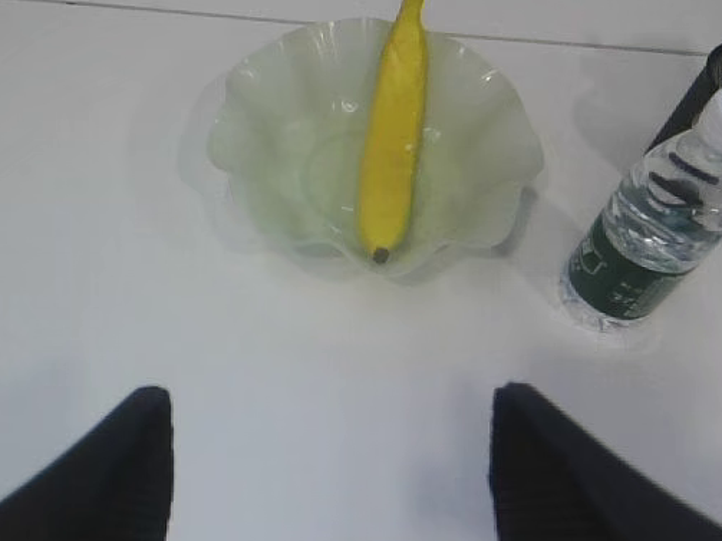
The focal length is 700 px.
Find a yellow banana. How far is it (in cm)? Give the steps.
Location: (396, 115)
Edge pixels: (370, 117), (423, 124)
Span in the image = sqrt((423 - 370)^2 + (124 - 117)^2) = 53 px
Real span ≈ 3.8 cm
Distance = focal length * real span / span in the image = 700 * 3.8 / 53 = 50.2 cm
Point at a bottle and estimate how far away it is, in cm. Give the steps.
Location: (678, 201)
Edge pixels: (629, 172), (715, 243)
Span in the image = sqrt((715 - 629)^2 + (243 - 172)^2) = 112 px
Real span ≈ 5.7 cm
Distance = focal length * real span / span in the image = 700 * 5.7 / 112 = 35.6 cm
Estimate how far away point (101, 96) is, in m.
0.541
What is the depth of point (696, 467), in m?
0.412
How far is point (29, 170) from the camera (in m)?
0.499
